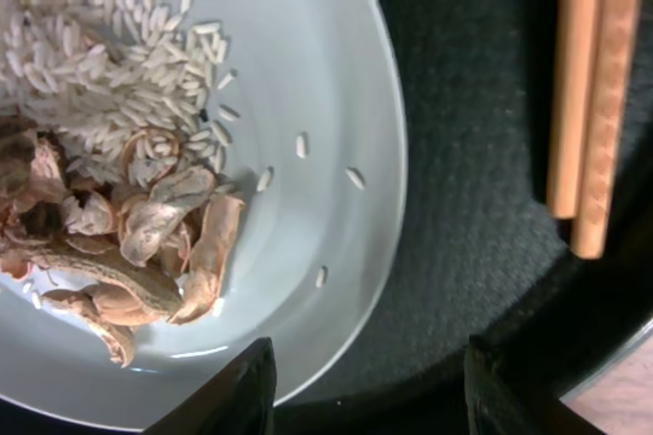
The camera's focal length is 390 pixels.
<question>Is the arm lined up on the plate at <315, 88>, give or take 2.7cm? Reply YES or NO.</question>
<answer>NO</answer>
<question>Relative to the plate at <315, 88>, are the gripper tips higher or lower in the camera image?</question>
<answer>In the camera image, the gripper tips appear lower than the plate at <315, 88>.</answer>
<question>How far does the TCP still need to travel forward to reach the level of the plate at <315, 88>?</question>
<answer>Roughly 0.039m ahead of the tips.</answer>
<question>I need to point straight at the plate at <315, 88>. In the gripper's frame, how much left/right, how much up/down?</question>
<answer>You'd move 0.015m left and 0.057m up.</answer>
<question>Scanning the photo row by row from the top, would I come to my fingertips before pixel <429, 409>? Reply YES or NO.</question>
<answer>YES.</answer>
